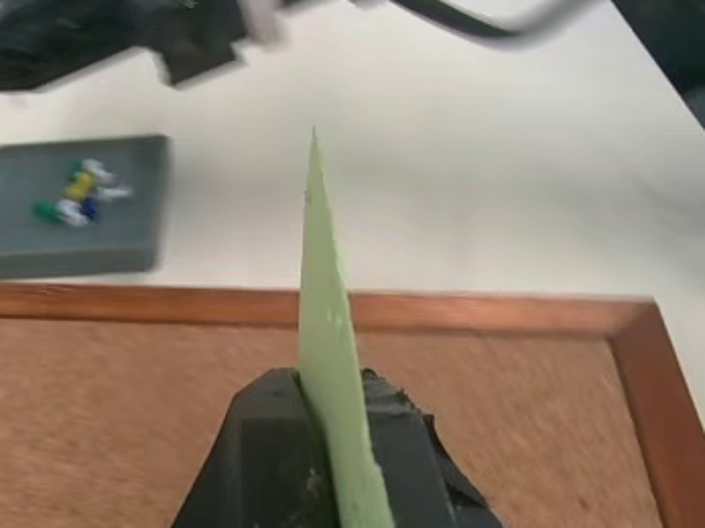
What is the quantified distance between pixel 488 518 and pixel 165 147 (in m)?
0.33

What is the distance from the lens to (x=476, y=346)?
26.5 centimetres

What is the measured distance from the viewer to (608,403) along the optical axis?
0.808 feet

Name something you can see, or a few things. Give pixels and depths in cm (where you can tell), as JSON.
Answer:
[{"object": "green note", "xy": [334, 344]}, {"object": "dark-grey tray", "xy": [1, 250], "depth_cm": 30.5}]

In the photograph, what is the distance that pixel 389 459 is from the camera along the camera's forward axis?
0.07 metres

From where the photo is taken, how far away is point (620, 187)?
0.36 meters

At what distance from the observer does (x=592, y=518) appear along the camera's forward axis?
0.702ft

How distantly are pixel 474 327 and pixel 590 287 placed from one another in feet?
0.19

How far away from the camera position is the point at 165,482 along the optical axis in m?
0.22

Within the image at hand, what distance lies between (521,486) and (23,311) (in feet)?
0.58

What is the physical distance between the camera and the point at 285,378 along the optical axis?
9.0 centimetres

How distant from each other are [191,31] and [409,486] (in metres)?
0.23

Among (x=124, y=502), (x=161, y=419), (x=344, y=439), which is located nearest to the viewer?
(x=344, y=439)

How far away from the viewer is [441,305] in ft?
0.90

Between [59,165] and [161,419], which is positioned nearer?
[161,419]

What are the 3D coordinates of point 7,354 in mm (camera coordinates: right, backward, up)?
(-118, -259, -31)

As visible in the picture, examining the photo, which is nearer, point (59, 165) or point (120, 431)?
point (120, 431)

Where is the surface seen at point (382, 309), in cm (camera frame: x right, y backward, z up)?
(1.0, -27.3, -1.6)
